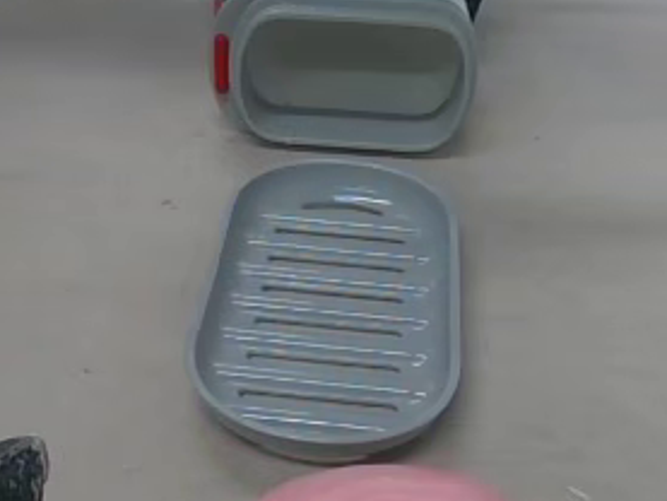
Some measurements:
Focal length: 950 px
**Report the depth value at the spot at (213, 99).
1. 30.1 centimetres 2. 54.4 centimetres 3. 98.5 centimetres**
1

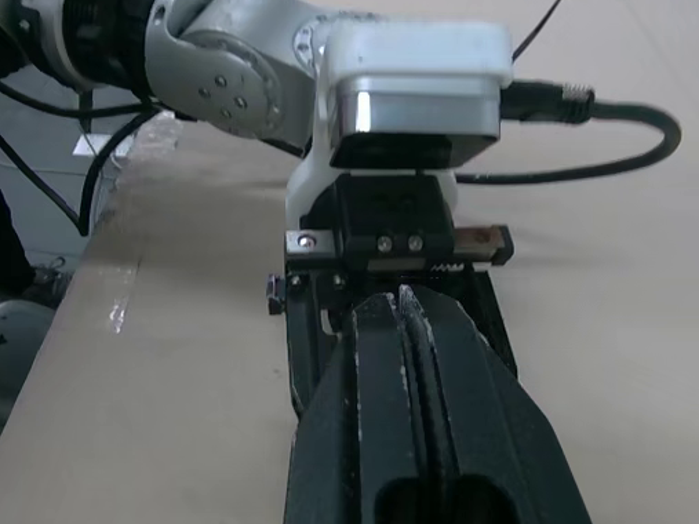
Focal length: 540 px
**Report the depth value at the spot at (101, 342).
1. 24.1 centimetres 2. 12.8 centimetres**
1

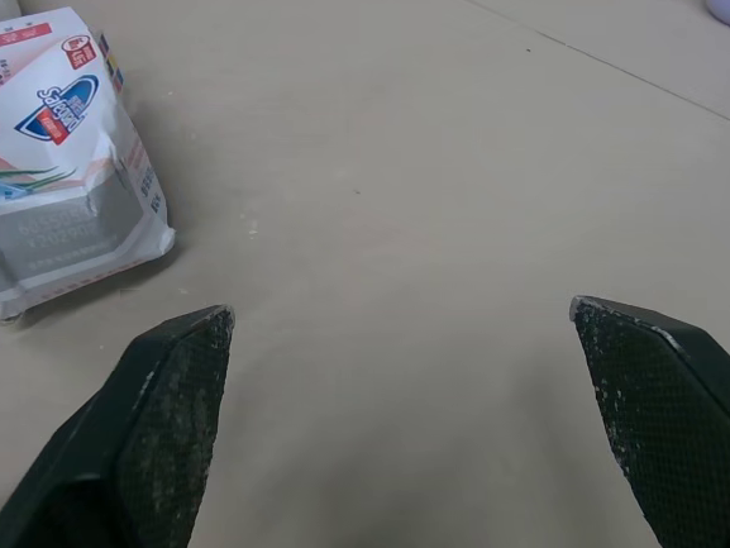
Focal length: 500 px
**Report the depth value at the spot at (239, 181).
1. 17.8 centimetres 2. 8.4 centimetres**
1

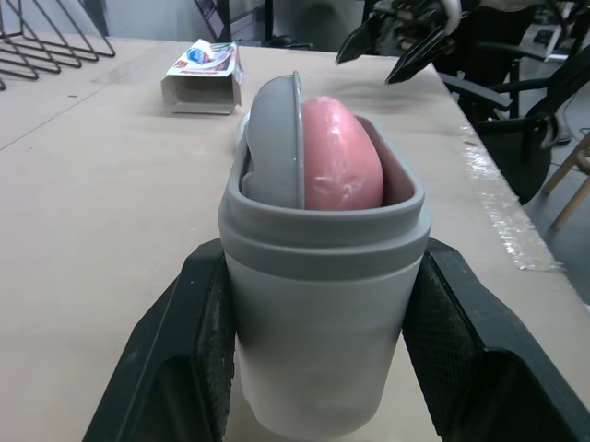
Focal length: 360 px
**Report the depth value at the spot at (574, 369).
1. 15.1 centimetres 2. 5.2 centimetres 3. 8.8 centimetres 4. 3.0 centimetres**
1

